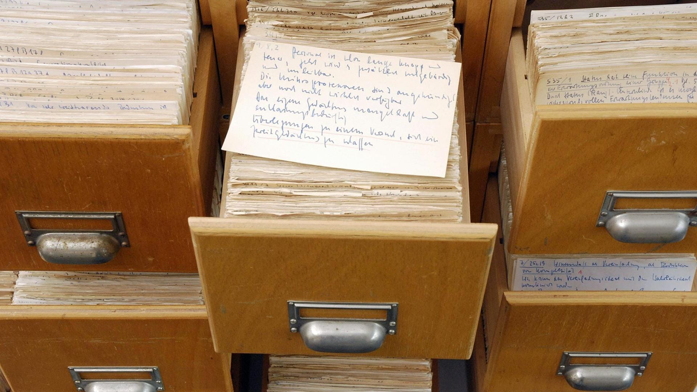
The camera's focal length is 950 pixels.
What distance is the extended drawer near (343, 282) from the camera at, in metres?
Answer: 0.61 m
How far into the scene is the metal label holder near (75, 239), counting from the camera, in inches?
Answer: 26 in
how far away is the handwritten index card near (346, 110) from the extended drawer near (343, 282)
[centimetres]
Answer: 13 cm
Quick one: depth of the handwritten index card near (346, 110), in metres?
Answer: 0.67 m
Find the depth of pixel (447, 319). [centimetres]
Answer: 63 cm
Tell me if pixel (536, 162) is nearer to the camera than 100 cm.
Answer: yes
